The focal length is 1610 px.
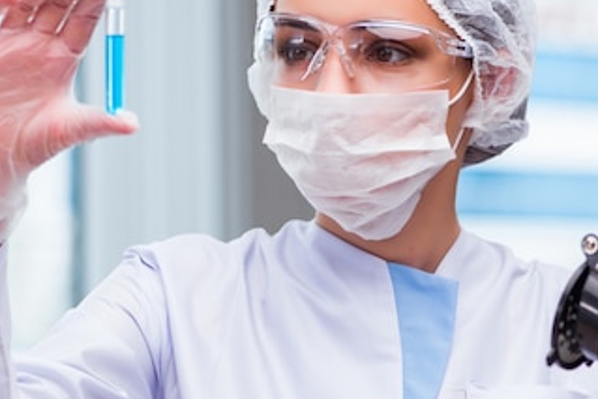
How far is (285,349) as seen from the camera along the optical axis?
144cm

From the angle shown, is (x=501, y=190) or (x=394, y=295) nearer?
(x=394, y=295)

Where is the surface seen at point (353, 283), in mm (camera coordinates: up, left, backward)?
(-77, -49, -1466)

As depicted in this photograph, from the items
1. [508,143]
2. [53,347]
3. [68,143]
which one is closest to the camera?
[68,143]

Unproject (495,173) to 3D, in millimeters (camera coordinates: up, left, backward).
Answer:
(57, -429, -3504)

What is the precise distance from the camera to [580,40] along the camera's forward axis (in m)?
3.59

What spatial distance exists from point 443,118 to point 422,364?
0.71 feet

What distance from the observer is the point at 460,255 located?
151 cm

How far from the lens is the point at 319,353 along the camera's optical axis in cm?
143

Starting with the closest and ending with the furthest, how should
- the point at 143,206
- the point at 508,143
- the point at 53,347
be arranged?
1. the point at 53,347
2. the point at 508,143
3. the point at 143,206

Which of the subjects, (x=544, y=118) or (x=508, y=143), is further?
(x=544, y=118)

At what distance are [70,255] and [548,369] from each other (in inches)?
74.6

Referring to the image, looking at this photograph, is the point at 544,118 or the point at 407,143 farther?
the point at 544,118

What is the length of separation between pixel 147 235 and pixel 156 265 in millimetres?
1758

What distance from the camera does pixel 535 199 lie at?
140 inches

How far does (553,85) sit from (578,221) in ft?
1.03

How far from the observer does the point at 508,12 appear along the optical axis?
1520 mm

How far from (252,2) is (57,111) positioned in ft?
7.28

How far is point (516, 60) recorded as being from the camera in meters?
1.52

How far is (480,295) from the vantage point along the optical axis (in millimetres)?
1481

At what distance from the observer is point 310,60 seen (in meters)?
1.40

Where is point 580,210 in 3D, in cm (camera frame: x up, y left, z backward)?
(-3, -63, -361)

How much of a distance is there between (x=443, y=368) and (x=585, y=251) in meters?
0.40
